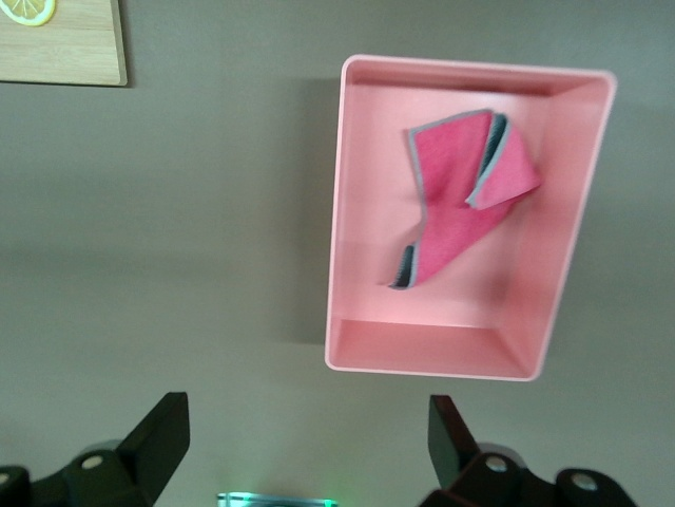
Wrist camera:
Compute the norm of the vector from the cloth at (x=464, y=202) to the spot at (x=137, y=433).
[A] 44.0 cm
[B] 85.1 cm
[A]
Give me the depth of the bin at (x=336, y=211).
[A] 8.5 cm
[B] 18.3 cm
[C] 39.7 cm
[C]
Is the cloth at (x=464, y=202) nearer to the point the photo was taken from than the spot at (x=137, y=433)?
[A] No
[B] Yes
[A]
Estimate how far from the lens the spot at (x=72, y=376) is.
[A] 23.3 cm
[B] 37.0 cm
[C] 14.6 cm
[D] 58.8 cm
[D]
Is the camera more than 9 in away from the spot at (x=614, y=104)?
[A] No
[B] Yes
[B]
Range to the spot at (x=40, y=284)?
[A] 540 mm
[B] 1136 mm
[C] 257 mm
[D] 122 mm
[A]
